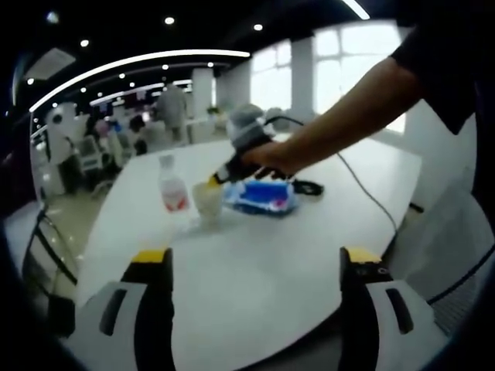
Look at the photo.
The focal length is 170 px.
Prompt: If this photo were flipped top-to-bottom, would the blue plastic packet near (x=274, y=199) be to the left or right of the thin white strip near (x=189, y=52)?
Response: Right.

Prompt: If I poke the left side of the blue plastic packet near (x=274, y=199), as seen in the image, does it move closer to the thin white strip?
Response: No.

